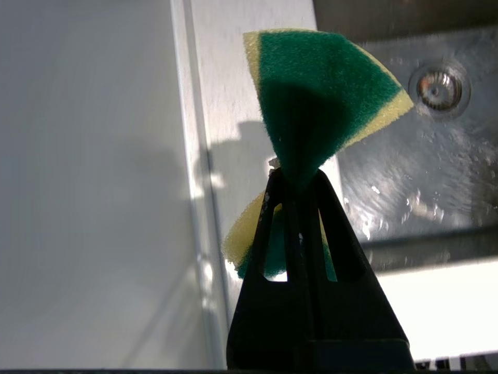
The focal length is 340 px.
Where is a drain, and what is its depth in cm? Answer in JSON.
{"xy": [439, 87], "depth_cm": 66.1}
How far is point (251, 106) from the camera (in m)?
0.426
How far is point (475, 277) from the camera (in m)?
0.394
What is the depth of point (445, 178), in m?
0.633
